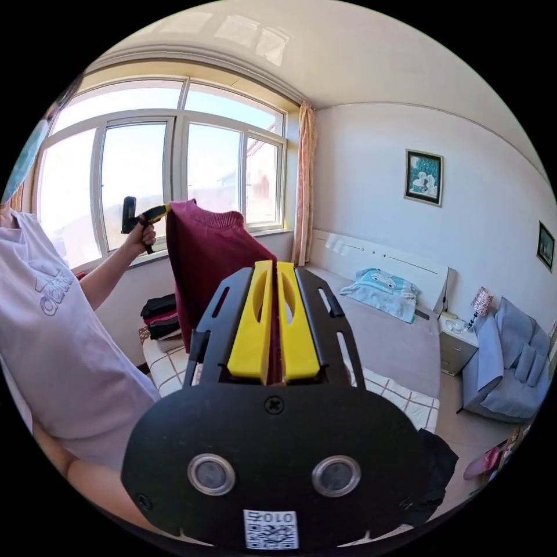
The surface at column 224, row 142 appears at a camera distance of 121.5 centimetres.
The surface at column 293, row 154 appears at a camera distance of 174.3 centimetres.
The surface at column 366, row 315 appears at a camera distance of 130.2 centimetres.
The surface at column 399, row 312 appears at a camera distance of 128.1 centimetres.
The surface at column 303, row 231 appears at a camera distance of 202.5 centimetres.
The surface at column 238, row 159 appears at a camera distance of 140.8 centimetres.
